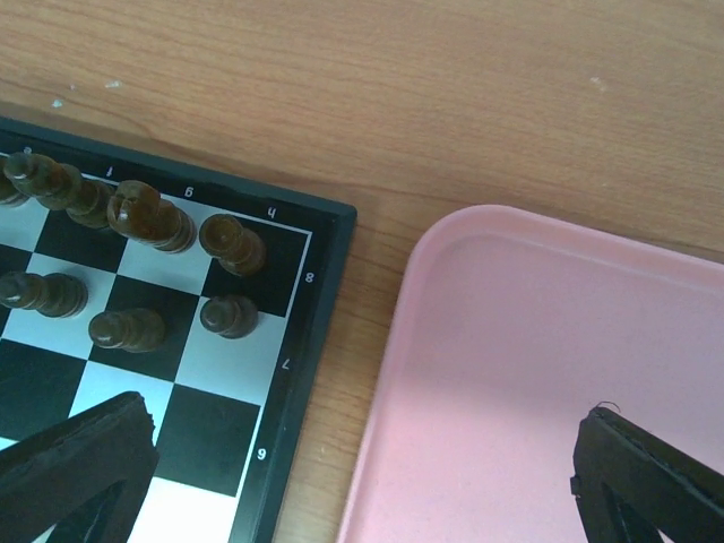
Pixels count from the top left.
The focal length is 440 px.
Operator: Range to the tray at x=534, y=319? Answer in a sentence.
Robot: That's 0.175 metres.
Operator: Is the tray at x=534, y=319 found on the right side of the jaws from the camera's view? Yes or no?
Robot: yes
Operator: Operator question: how far should I jog the arm left/right and up/down to center on the dark pawn at x=57, y=294? Answer in a sentence.
Robot: I'd say 0.103 metres left and 0.002 metres up.
Operator: Along the gripper's axis, how far is the dark pawn at x=57, y=294 ahead of the jaws? Tell me briefly.
Robot: 0.054 metres more.
